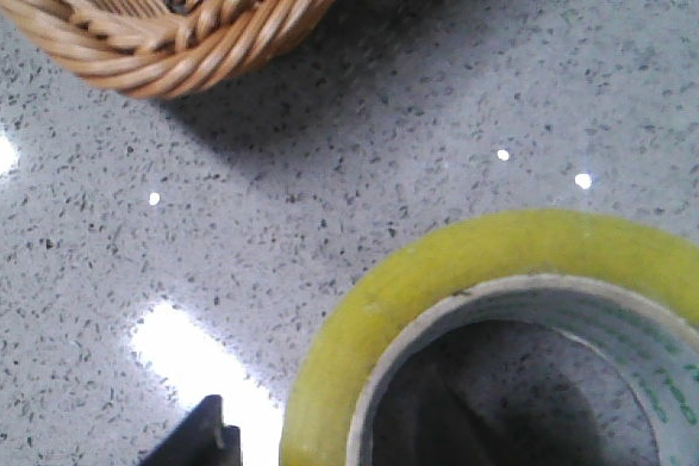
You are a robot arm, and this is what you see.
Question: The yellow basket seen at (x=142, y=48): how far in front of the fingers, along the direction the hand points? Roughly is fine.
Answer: Around 0.04 m to go.

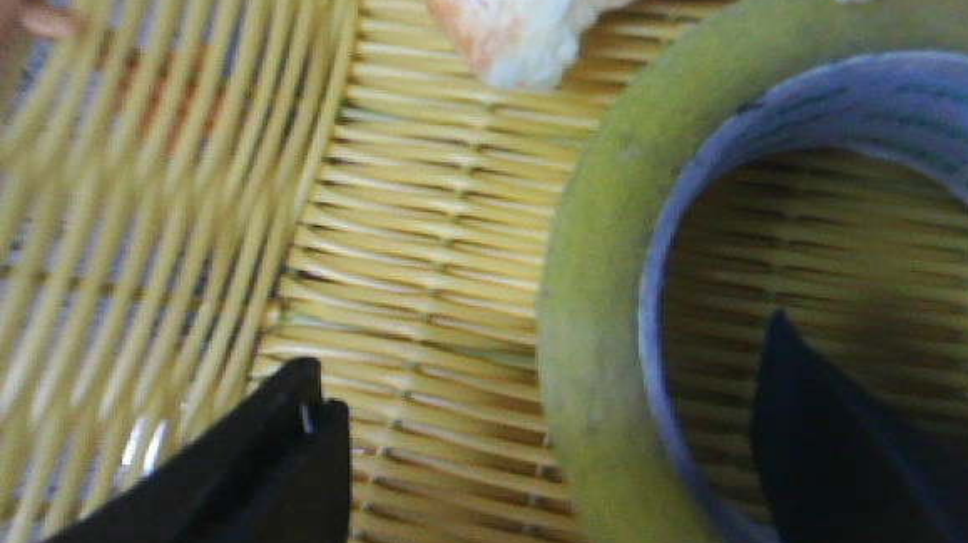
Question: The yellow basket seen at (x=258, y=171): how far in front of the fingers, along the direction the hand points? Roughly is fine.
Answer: Around 0.06 m to go.

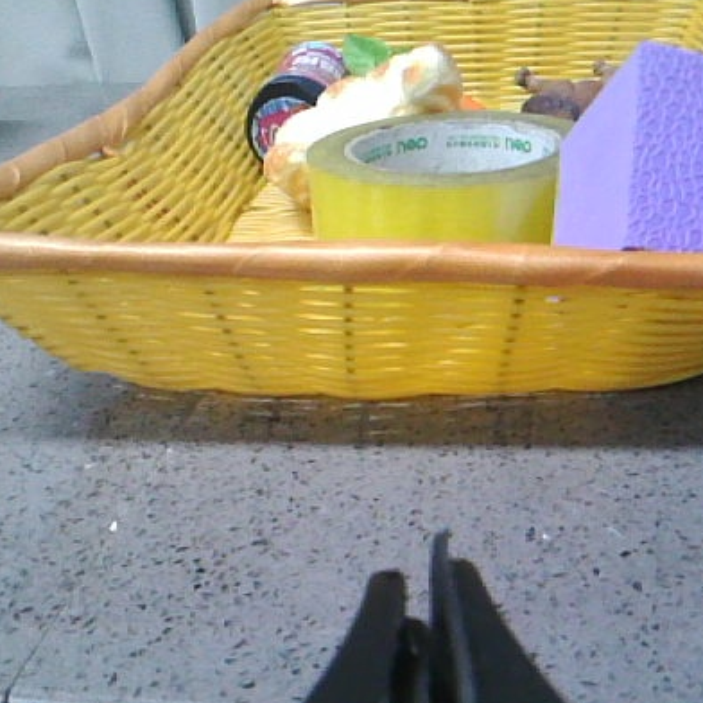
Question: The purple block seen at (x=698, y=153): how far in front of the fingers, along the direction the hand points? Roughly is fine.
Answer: Around 0.15 m to go.

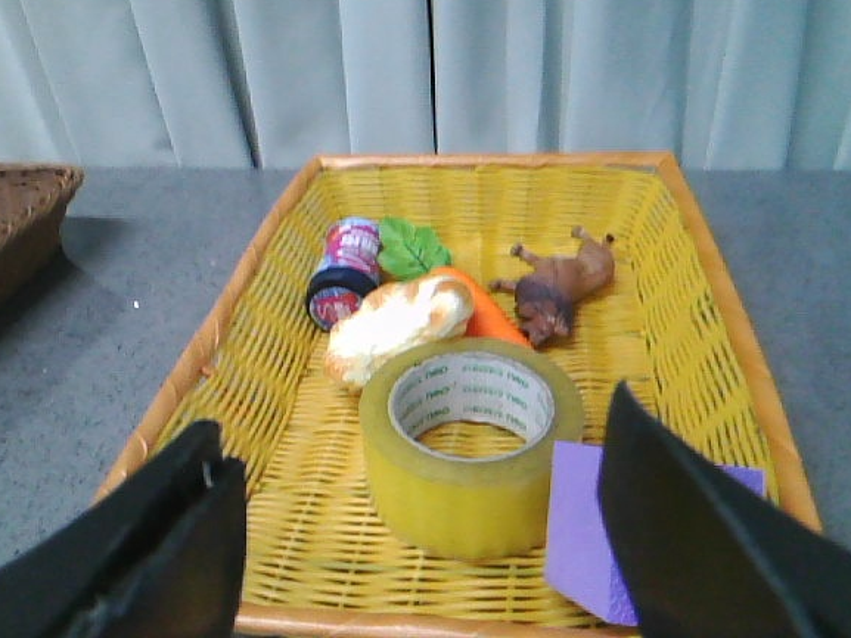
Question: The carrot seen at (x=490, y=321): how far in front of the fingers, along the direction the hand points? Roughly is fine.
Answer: Around 0.30 m to go.

